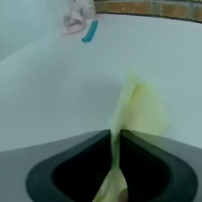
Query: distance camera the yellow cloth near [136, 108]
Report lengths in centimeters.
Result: Approximately 12.3 cm.
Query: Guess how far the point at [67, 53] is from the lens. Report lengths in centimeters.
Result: Approximately 32.4 cm.
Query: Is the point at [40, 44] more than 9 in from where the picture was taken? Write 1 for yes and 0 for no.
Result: 1
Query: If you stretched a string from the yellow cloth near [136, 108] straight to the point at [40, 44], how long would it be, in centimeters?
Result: Approximately 43.1 cm.
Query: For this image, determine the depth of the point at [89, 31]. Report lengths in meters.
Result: Approximately 0.378 m.
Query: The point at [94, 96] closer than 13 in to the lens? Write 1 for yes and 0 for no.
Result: 1
